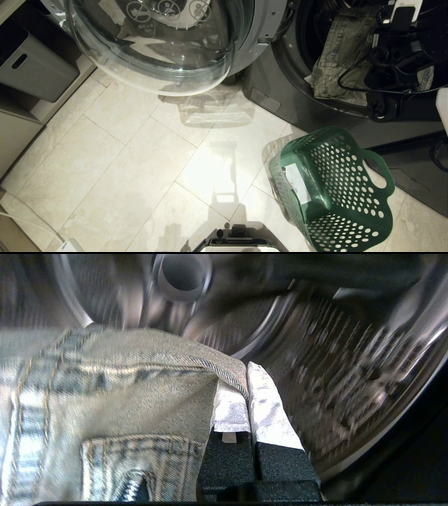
What is the distance between the camera and pixel (333,266) (meters)?
=> 0.350 m.
